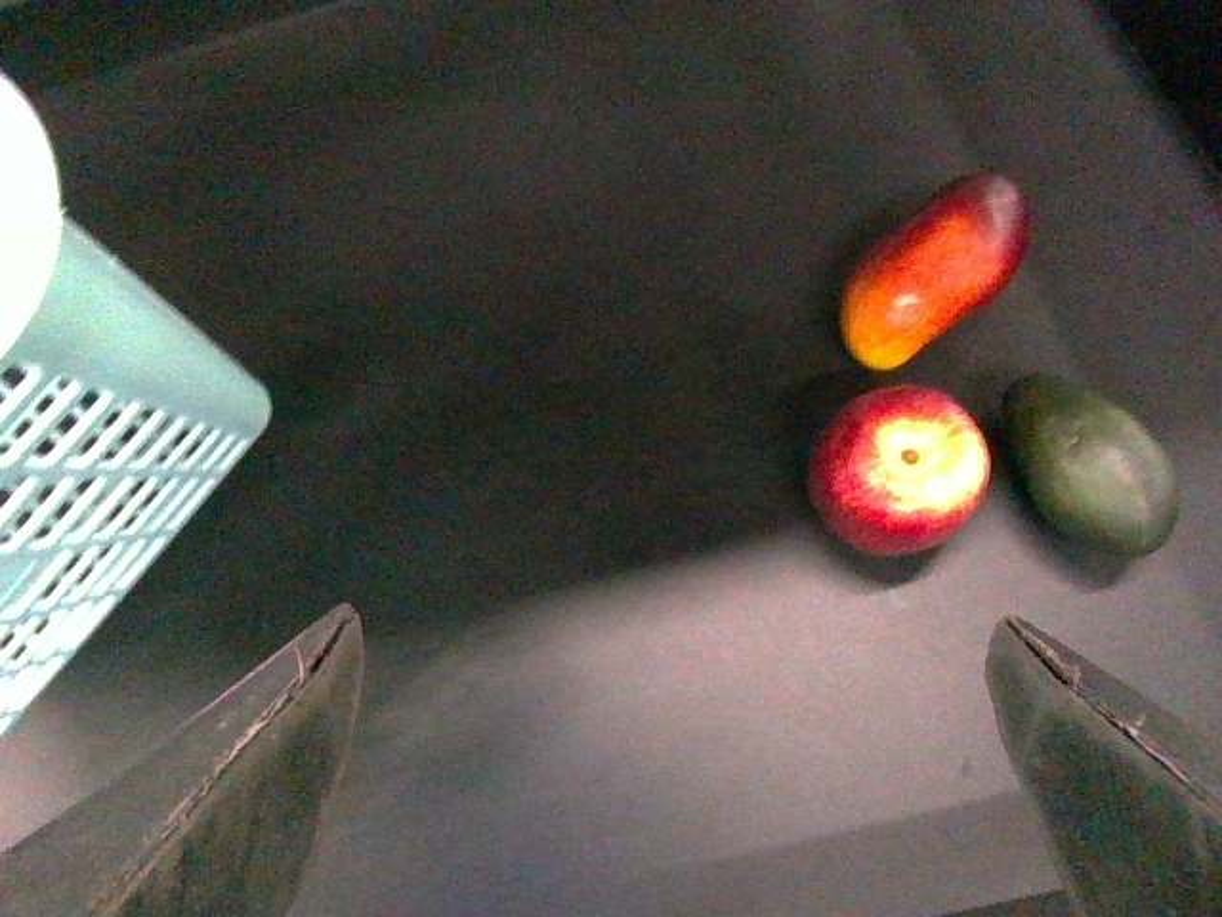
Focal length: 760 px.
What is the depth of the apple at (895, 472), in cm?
33.8
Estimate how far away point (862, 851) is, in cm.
33.7
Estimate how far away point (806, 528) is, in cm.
38.6
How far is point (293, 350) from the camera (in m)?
0.469
